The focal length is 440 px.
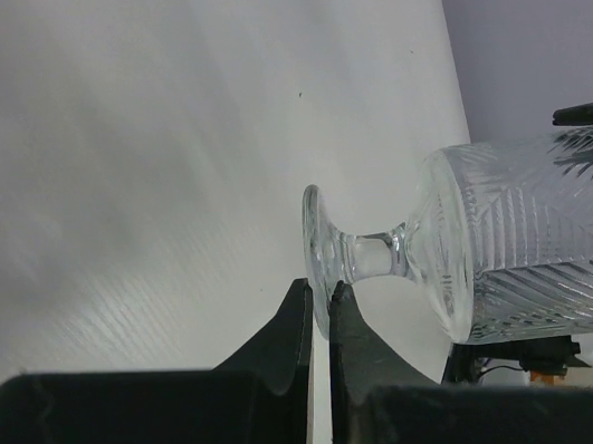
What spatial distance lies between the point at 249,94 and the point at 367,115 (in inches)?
6.28

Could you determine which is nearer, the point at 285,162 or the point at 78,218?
the point at 78,218

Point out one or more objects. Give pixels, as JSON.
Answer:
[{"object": "wine glass", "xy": [514, 251]}]

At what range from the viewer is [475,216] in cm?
12.1

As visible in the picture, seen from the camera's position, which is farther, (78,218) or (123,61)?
(123,61)

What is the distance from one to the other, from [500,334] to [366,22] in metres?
0.342

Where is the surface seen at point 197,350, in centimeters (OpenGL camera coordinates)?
(-4.9, -6.3, -21.4)

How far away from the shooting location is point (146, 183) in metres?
0.197

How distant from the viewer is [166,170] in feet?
0.679

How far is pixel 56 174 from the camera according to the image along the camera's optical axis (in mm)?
166

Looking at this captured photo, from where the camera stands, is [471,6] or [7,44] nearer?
[7,44]

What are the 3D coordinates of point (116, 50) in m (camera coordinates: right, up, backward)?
(-0.076, 0.072, -0.189)

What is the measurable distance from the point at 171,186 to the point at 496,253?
0.147m

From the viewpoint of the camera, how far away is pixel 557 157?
0.416 feet

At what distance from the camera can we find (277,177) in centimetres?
27.5

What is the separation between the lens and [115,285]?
0.182 m

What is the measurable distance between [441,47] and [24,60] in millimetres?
557

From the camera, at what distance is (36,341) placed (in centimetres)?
15.5
